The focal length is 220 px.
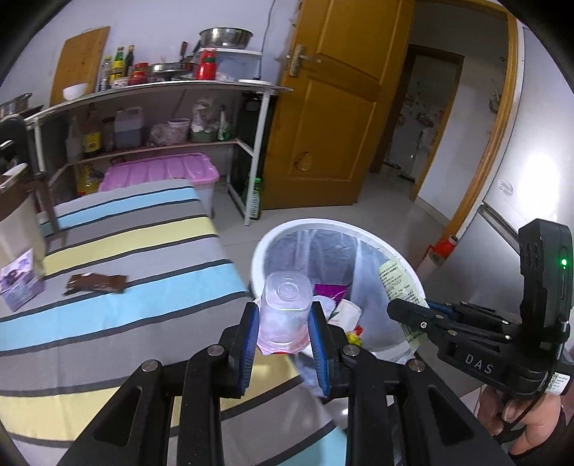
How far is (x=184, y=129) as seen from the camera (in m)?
0.922

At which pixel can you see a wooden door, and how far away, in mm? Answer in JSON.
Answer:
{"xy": [330, 107], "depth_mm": 1021}

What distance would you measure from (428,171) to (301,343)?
262.2 centimetres

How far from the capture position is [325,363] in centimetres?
7.4

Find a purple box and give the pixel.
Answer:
[19, 280]

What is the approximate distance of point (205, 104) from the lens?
31.39 inches

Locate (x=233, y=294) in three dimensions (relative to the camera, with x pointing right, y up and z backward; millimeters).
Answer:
(-53, -46, -221)

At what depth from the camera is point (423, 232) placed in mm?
1675

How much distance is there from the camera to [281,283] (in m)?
0.113

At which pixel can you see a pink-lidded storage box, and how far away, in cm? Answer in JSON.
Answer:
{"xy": [161, 174], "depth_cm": 79.0}

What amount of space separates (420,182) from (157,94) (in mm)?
2594

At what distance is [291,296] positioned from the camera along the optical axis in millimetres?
109

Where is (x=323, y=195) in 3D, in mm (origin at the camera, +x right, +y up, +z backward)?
(261, 376, -1453)

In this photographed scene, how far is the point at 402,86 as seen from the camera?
1.937m

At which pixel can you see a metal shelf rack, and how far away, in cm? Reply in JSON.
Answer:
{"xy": [258, 143], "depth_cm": 89.4}

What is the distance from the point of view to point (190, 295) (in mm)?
207

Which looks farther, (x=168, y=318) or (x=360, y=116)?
(x=360, y=116)

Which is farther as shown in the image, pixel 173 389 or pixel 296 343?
pixel 296 343

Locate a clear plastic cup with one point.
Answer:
[285, 308]

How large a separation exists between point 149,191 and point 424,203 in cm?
261.5

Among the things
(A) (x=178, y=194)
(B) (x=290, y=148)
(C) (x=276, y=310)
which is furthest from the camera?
(B) (x=290, y=148)

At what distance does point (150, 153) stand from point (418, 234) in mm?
1995

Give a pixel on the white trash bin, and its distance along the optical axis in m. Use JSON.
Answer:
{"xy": [261, 247], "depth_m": 0.276}
